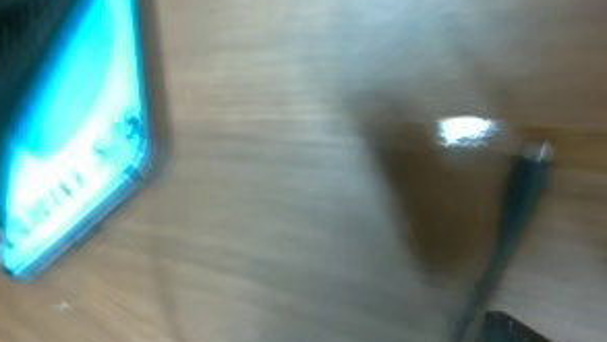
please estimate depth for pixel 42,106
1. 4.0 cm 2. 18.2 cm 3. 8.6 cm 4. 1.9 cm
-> 2. 18.2 cm
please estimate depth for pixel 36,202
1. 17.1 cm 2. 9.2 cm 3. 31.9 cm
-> 1. 17.1 cm
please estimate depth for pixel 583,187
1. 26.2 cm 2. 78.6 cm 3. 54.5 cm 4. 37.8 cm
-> 1. 26.2 cm
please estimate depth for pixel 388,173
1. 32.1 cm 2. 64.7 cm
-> 1. 32.1 cm
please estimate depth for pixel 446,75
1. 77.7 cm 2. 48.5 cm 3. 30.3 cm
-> 3. 30.3 cm
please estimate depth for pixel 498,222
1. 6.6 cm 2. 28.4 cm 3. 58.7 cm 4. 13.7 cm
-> 2. 28.4 cm
